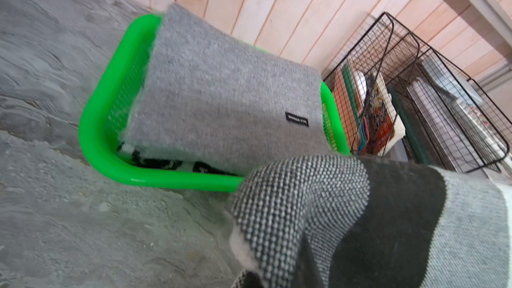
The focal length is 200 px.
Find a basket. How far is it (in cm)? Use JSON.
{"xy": [105, 113], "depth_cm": 21.2}
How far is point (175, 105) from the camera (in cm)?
23.3
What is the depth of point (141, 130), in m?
0.197
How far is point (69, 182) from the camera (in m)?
0.235
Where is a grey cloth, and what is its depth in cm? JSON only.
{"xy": [218, 93], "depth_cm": 28.1}
